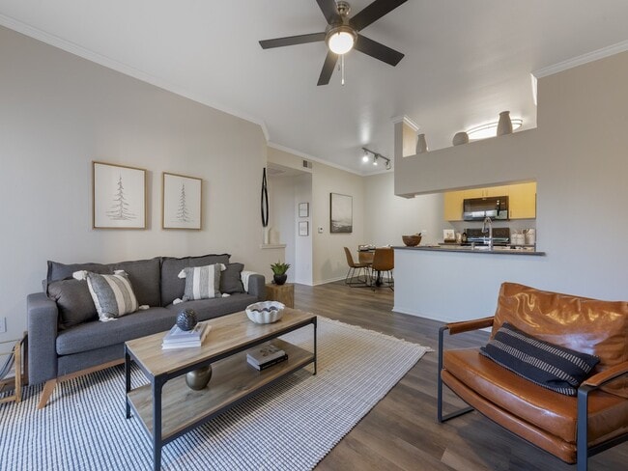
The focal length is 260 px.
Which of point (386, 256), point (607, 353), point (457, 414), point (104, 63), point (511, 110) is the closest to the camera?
point (607, 353)

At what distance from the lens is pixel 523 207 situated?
15.6 feet

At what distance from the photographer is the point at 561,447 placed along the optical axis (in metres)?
1.01

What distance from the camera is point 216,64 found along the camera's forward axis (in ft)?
8.46

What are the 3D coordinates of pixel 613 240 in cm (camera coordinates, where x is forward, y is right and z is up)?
(237, 275, -5)

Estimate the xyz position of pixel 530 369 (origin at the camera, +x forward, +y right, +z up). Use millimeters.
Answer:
(1279, 1074, -662)

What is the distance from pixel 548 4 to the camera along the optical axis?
6.11ft

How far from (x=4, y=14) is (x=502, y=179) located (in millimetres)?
4834

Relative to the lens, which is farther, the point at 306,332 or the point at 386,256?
the point at 386,256

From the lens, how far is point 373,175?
688 cm

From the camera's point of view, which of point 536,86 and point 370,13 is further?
point 536,86

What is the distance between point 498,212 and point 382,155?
98.7 inches

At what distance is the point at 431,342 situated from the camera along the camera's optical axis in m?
2.76

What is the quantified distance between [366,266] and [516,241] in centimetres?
265

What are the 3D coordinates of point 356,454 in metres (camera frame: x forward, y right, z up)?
(1.38, 0.22, -1.17)

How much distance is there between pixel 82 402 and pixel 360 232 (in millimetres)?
6124

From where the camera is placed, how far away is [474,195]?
17.4ft

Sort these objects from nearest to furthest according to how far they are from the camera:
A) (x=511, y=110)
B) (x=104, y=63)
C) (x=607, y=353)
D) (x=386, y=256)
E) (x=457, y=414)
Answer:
(x=607, y=353)
(x=457, y=414)
(x=104, y=63)
(x=511, y=110)
(x=386, y=256)

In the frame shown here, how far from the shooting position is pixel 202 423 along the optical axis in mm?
1372

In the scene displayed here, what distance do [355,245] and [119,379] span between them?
5.57m

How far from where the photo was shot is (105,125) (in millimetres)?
2576

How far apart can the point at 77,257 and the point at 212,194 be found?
59.7 inches

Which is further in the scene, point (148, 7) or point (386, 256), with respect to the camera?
point (386, 256)
